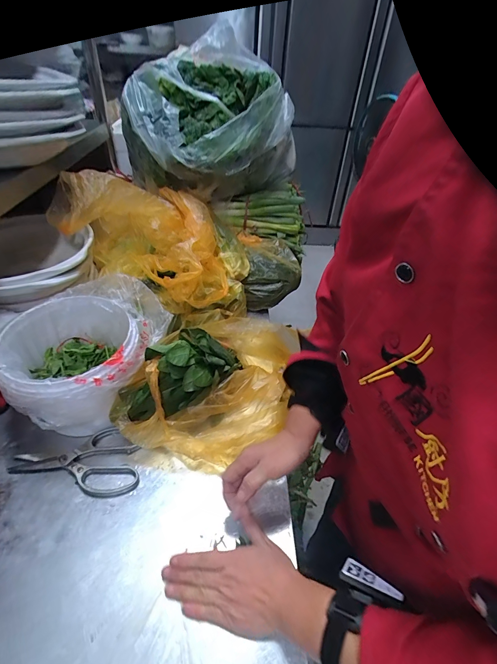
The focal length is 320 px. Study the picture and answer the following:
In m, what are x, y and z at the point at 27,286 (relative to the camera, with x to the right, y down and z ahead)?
(-0.419, -0.087, 0.614)

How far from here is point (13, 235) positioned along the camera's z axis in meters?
0.792

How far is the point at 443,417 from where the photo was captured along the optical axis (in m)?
0.200

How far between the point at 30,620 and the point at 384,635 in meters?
0.398

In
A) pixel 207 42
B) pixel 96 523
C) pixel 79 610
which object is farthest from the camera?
pixel 207 42

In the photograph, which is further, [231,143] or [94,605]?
[231,143]

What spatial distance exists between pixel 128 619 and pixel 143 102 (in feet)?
3.686

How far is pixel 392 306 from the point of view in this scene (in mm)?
232

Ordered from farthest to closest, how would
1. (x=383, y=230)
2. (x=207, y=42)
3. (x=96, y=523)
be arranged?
1. (x=207, y=42)
2. (x=96, y=523)
3. (x=383, y=230)

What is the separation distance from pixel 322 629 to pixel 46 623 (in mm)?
323

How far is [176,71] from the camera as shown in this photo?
3.036 feet

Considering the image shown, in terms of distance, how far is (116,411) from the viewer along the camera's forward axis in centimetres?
51.2

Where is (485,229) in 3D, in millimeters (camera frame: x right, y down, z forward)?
(116, -50, 159)

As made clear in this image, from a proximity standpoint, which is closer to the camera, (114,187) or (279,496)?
(279,496)

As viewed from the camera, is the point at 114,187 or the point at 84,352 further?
the point at 114,187

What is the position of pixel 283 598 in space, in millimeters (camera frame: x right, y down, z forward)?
(39, 295, 359)

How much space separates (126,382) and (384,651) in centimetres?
42.6

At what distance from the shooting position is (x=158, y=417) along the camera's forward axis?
529mm

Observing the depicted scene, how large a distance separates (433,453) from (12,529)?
1.792 feet

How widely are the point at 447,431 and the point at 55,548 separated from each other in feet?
1.682

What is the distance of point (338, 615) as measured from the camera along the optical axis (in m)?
0.317

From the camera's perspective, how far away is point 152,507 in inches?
19.11

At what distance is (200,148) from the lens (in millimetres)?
800
